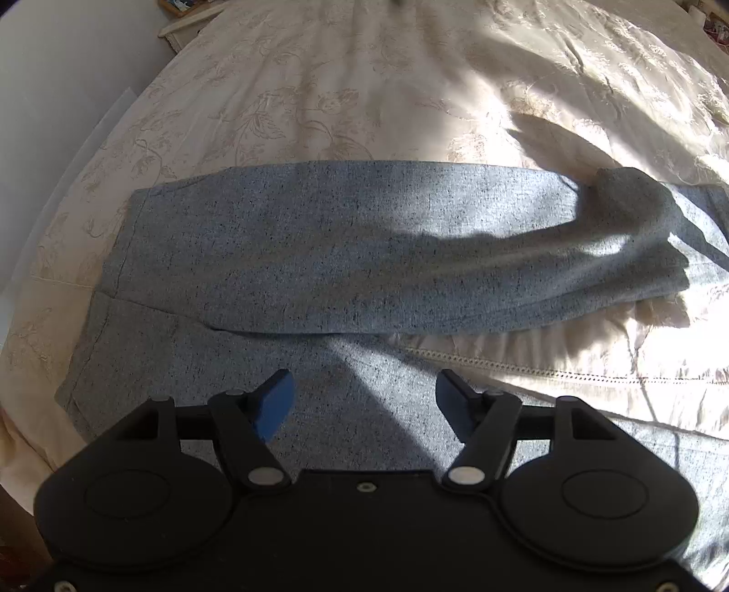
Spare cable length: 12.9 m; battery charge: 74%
> How much distance separates the camera from the spot at pixel 309,281 (m)? Leave out the unit.
0.258
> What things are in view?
A grey cloth garment, a cream patterned cover, a black gripper, a pale wall and part of a piece of furniture are in view.
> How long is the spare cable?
The spare cable is 12.9 m long.
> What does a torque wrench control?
How tightly a fastener is turned
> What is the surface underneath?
A cream, patterned fabric cover
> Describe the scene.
A grey cloth garment, which looks like a pair of pants, is spread over a cream fabric cover with a faint leafy pattern. Sunlight and shadows fall across it. A black two-fingered gripper reaches in from the bottom, with a pale wall at the upper left.
> distance the spot at pixel 309,281 and the pants at 319,255
(in m) Leave out the unit.
0.023
> Range to the pants at 319,255 (m)? Leave out the unit.
0.265
> Less than 0.63 m between the lens and the spot at pixel 250,336? True or false?
True
